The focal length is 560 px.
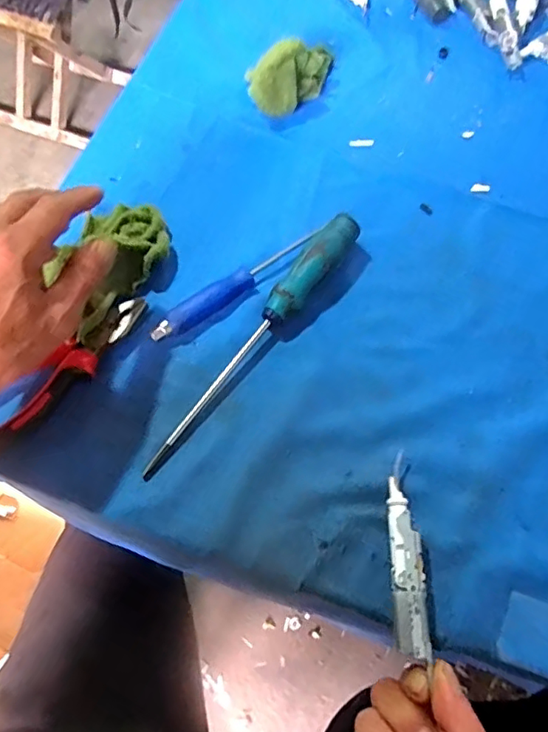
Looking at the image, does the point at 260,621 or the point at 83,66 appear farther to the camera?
the point at 83,66

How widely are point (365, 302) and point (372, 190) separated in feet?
0.38

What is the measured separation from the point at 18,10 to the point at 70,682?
1.25 meters

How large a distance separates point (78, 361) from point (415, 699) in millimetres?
306

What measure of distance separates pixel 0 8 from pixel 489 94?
3.382 ft

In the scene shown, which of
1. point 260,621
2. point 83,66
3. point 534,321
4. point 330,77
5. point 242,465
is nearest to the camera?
point 242,465

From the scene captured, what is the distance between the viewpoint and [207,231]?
48.0cm

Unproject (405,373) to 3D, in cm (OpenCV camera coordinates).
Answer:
(9.8, 0.6, 41.7)

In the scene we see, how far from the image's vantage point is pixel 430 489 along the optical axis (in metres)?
0.38

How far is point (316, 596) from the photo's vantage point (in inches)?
14.05

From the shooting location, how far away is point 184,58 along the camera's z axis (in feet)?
1.84

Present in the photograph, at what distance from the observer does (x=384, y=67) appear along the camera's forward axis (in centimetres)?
55.9

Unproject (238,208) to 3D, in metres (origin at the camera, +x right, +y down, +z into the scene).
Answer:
(-0.031, -0.138, 0.491)

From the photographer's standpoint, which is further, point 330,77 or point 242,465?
point 330,77

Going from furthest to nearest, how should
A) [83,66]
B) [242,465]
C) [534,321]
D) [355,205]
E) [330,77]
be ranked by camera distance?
[83,66] → [330,77] → [355,205] → [534,321] → [242,465]

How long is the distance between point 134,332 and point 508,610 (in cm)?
32.0

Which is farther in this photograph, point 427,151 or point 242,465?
point 427,151

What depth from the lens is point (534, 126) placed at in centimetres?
52.9

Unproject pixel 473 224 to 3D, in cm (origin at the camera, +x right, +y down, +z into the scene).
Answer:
(17.1, -12.1, 47.8)

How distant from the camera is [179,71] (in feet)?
1.81

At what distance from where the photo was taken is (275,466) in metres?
0.39

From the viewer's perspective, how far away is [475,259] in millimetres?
462

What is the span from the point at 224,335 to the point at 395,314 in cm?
13.5
